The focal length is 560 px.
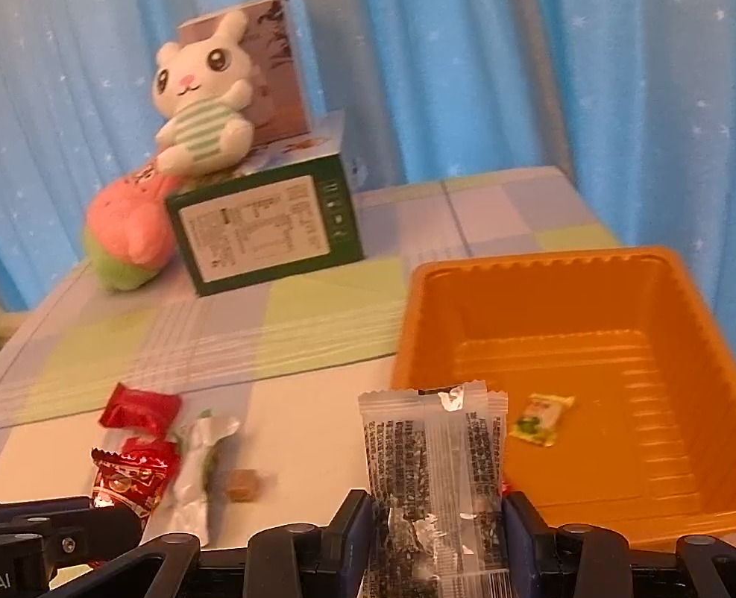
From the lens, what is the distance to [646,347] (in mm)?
404

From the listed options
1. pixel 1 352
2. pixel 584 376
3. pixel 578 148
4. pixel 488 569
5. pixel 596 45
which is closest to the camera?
pixel 488 569

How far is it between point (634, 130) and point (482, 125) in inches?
9.63

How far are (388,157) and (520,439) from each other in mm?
580

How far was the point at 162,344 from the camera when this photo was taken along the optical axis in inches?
22.29

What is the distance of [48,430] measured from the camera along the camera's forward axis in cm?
48.9

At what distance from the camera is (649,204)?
2.756ft

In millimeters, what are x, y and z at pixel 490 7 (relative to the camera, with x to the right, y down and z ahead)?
(164, -435, 730)

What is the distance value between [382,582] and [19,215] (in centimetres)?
146.5

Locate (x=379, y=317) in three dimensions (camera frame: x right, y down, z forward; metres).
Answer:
(0.010, 0.017, 0.518)

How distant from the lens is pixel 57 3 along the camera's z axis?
0.856 m

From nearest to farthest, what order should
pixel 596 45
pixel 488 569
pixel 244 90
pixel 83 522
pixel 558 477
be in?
pixel 488 569, pixel 83 522, pixel 558 477, pixel 244 90, pixel 596 45

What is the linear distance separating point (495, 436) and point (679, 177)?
31.62 inches

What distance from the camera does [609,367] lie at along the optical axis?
0.397m

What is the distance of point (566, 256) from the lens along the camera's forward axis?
0.426 meters

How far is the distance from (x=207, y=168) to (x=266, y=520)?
1.310ft

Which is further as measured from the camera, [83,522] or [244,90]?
[244,90]

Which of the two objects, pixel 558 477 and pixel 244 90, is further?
pixel 244 90

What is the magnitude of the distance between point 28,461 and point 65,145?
2.774ft

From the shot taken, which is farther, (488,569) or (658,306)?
(658,306)

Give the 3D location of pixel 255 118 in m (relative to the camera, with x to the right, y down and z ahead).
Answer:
(-0.144, -0.228, 0.669)

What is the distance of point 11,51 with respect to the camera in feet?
3.165

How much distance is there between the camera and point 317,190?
58.5 cm
